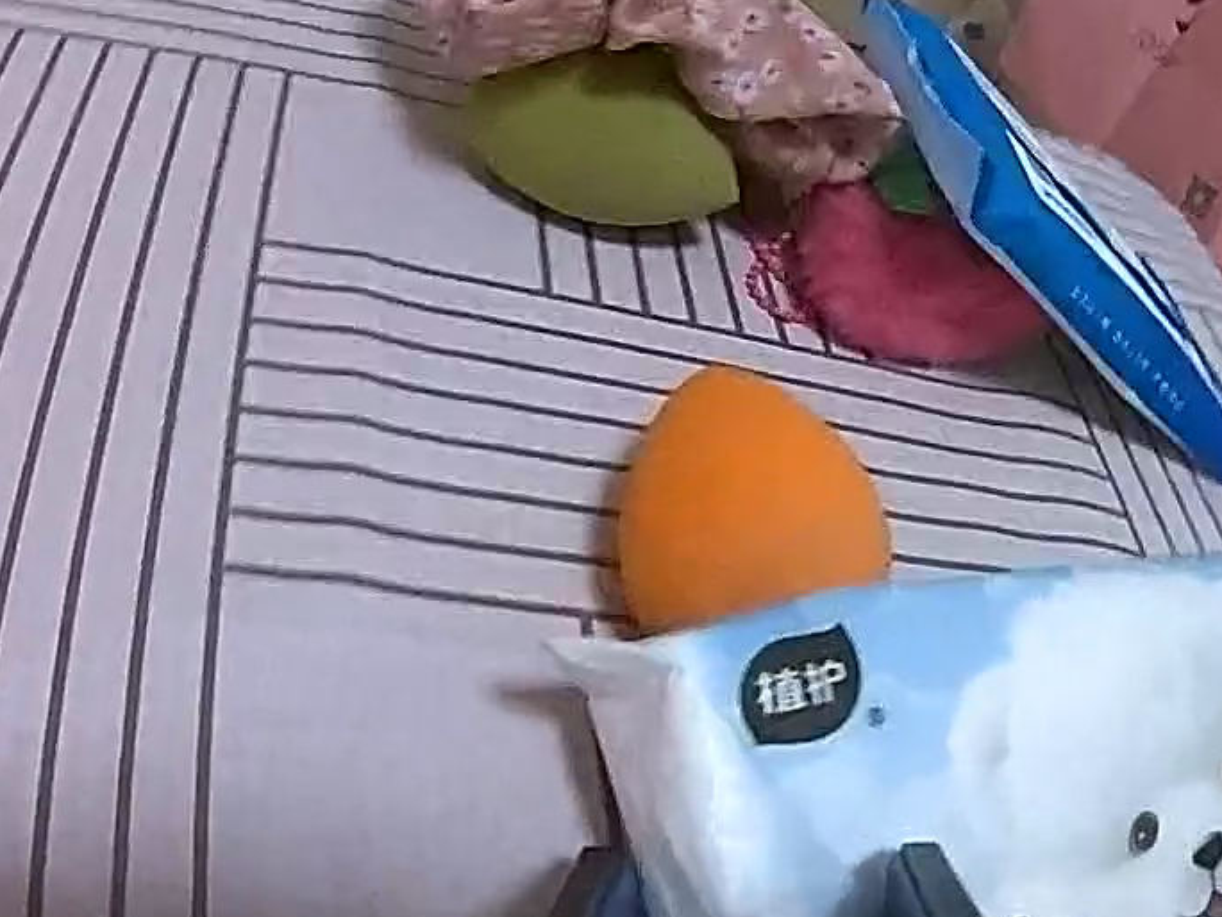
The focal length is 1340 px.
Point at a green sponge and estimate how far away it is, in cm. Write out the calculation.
Position in the image: (592, 136)
Opposite edges: (481, 163), (708, 123)
Apparent size = √((708 − 481)² + (163 − 123)²) = 230 px
Real size ≈ 4.5 cm
Distance = focal length × real size ÷ apparent size = 1340 × 4.5 ÷ 230 = 26.2 cm
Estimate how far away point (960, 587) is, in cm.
18.7
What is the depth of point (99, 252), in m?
0.207
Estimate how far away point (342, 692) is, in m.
0.176
